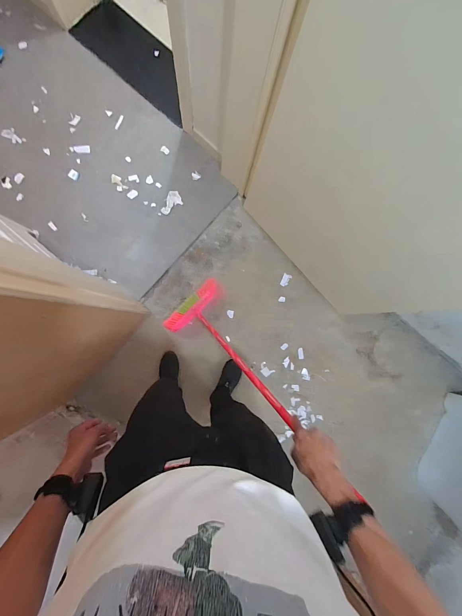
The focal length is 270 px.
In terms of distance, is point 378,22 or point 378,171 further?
point 378,171

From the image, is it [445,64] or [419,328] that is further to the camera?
[419,328]

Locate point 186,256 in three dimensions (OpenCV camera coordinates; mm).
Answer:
(-233, -271, 1436)

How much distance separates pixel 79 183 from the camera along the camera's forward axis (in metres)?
1.396

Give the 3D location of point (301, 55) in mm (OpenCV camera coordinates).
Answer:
(262, -936, 1008)

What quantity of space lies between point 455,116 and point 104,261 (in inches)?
58.48

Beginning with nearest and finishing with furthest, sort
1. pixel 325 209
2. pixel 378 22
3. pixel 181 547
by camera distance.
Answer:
pixel 181 547, pixel 378 22, pixel 325 209

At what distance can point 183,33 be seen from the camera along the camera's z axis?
944 mm

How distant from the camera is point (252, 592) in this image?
223mm

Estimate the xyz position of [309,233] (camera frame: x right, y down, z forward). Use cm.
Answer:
(39.9, -38.1, 138.7)

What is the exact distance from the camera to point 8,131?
4.624 feet

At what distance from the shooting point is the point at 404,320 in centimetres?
150.6

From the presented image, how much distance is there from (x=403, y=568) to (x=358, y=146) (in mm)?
1231

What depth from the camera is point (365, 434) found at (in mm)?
1510

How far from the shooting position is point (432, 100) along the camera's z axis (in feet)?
2.670

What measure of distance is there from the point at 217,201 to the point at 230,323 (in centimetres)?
65.3

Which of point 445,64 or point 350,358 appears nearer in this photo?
point 445,64

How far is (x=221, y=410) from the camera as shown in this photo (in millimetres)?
1210

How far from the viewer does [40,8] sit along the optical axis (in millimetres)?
1429

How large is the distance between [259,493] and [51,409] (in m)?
1.094

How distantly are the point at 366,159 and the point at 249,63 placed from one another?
0.575 metres

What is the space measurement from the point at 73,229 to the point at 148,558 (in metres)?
1.502

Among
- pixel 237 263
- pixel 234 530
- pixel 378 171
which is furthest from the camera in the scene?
pixel 237 263
